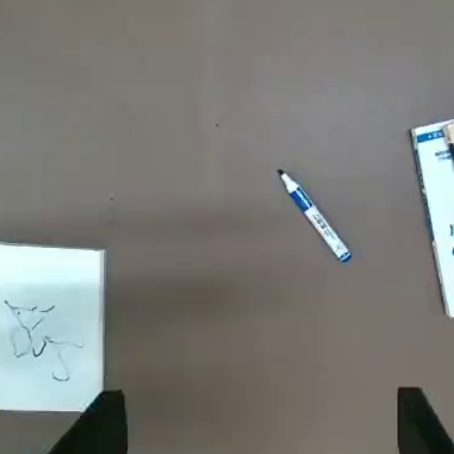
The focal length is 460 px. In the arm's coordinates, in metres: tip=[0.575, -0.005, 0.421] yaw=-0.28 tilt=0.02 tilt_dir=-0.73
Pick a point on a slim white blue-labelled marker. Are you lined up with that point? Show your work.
Slim white blue-labelled marker: pixel (298, 194)
Going straight down, the gripper lands at: (278, 232)
Gap right in the image ≈ 0.024 m
Gap up in the image ≈ 0.046 m
Image right, in the arm's axes = (cos(yaw), sin(yaw)) = (cos(-0.28), sin(-0.28)) = (0.961, -0.276)
Image up, in the arm's axes = (-sin(yaw), cos(yaw)) = (0.276, 0.961)
Move = gap right · image right + gap up · image up = 0.024 · (0.961, -0.276) + 0.046 · (0.276, 0.961) = (0.036, 0.038) m
Goal = tip + move = (0.575, -0.005) + (0.036, 0.038) = (0.611, 0.033) m
Length of the move = √(0.036² + 0.038²) = 0.052 m
Lined up (within 0.02 m)? 0.052 ≥ 0.02, so no
